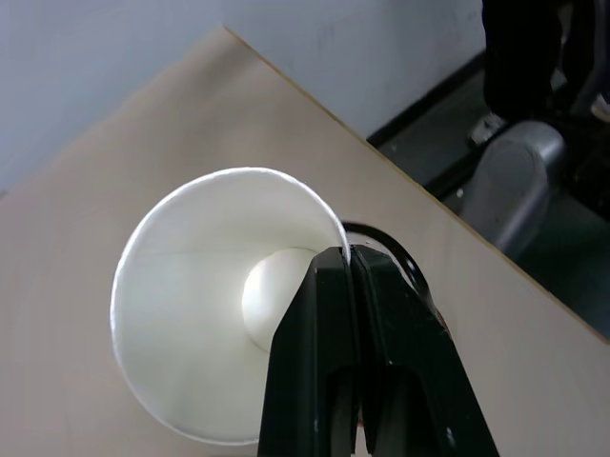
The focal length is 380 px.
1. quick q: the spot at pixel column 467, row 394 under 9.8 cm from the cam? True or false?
true
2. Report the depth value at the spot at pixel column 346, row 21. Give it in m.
Its depth is about 0.844 m.
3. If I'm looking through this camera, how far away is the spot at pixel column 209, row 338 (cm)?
Roughly 13.3 cm from the viewpoint.
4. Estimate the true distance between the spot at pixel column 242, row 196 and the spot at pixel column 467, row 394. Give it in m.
About 0.072 m, straight-line.
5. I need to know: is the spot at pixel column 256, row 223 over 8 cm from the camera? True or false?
true
